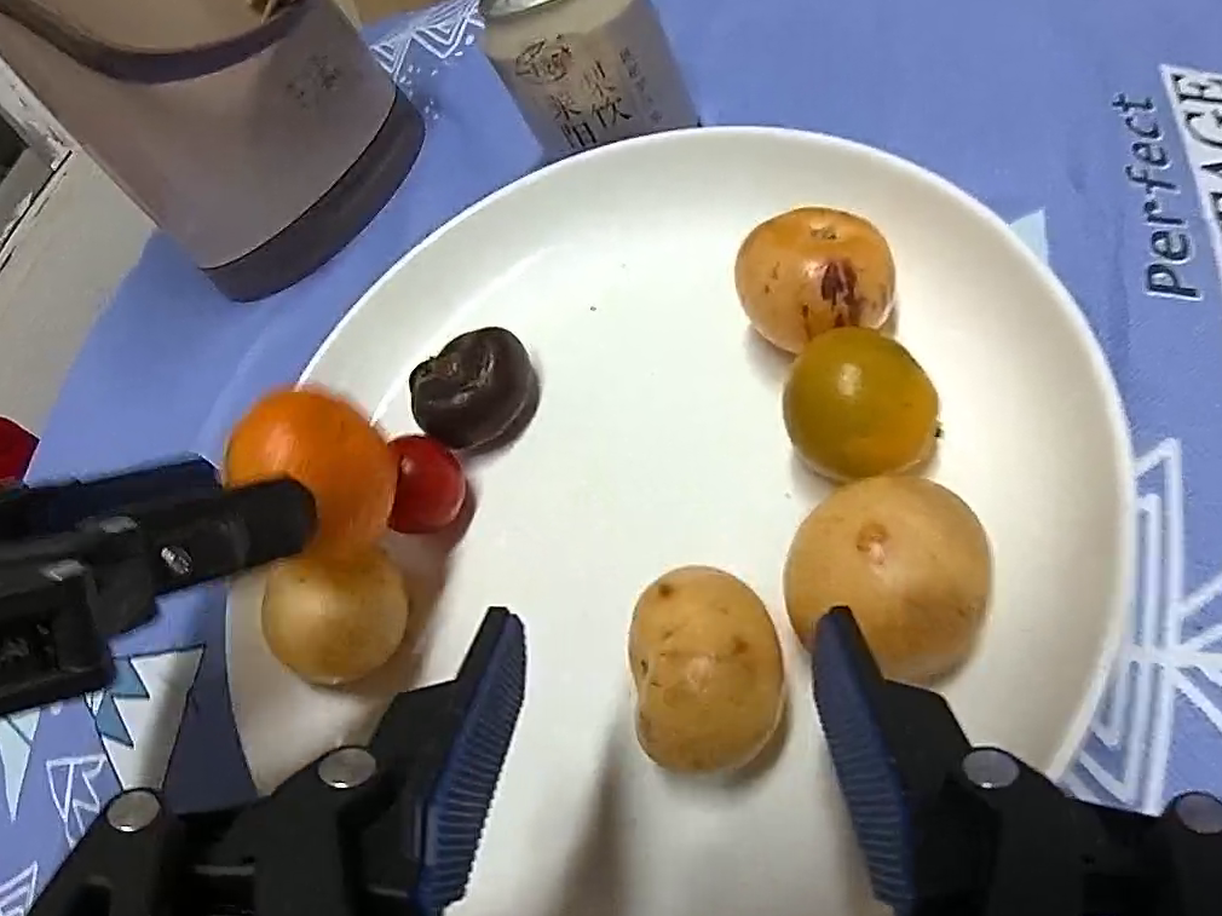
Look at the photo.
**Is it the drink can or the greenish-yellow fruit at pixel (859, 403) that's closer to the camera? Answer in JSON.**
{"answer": "greenish-yellow fruit"}

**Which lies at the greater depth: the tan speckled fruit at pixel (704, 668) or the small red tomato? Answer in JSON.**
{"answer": "small red tomato"}

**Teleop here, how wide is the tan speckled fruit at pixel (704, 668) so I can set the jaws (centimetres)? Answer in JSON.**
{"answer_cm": 3.0}

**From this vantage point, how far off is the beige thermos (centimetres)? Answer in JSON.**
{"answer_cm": 21.0}

